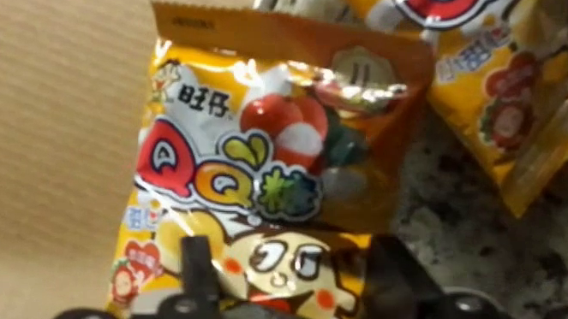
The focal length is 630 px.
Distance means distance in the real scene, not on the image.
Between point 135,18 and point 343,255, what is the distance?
0.21 m

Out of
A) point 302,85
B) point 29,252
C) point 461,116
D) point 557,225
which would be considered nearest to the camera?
point 302,85

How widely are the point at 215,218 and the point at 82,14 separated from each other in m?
0.20

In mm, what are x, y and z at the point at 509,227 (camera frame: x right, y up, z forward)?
(70, -22, 211)

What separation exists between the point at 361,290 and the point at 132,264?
0.06 metres

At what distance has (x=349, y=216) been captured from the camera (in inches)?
6.51

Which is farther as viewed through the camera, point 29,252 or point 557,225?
point 29,252

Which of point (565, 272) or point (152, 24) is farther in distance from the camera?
point (152, 24)

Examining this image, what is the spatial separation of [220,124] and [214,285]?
44 mm

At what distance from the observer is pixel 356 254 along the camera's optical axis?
16.6cm

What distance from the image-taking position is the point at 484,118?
7.54 inches

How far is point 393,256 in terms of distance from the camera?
6.29 inches

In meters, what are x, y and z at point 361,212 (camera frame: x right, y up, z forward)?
(0.020, -0.014, 0.166)

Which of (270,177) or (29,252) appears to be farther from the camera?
(29,252)

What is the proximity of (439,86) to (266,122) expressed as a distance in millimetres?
60

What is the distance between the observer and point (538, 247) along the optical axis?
21.2 cm

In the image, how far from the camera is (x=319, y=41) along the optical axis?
155 millimetres

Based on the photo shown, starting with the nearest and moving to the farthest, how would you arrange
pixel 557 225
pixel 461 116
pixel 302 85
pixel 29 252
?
1. pixel 302 85
2. pixel 461 116
3. pixel 557 225
4. pixel 29 252

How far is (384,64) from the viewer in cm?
15.7

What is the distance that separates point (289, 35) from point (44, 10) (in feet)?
0.70

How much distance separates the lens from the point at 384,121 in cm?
16.0

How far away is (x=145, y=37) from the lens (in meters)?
0.33

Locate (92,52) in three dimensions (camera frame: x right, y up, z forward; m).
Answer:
(-0.100, 0.056, 0.322)
